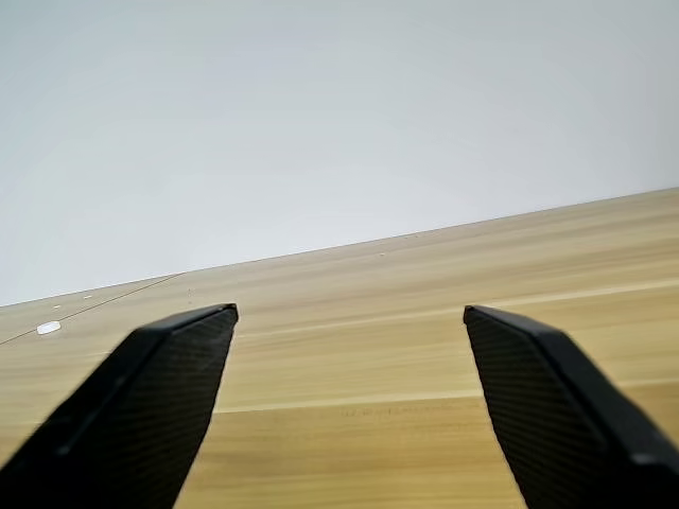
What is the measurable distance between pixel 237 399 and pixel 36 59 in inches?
27.28

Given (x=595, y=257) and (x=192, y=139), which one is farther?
(x=192, y=139)

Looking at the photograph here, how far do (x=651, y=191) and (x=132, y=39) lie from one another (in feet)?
2.880

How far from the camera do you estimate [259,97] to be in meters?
0.528

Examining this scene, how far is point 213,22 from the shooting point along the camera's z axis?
491 mm

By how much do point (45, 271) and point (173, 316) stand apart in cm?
81.3

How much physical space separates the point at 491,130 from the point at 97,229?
74.3 cm

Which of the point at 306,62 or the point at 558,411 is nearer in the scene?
the point at 558,411

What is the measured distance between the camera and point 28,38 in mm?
510

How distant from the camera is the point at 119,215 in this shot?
61.6 cm

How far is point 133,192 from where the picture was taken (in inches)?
23.55

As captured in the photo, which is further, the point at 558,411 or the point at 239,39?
the point at 239,39

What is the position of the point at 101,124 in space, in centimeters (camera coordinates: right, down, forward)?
(-42.0, -26.0, 55.6)

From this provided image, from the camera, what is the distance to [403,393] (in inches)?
7.77

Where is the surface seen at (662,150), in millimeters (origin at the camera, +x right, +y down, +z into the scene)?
(515, -200, 510)

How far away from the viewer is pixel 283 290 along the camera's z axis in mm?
444

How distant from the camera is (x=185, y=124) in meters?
0.551

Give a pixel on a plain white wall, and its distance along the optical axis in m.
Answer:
(318,105), 0.526 m
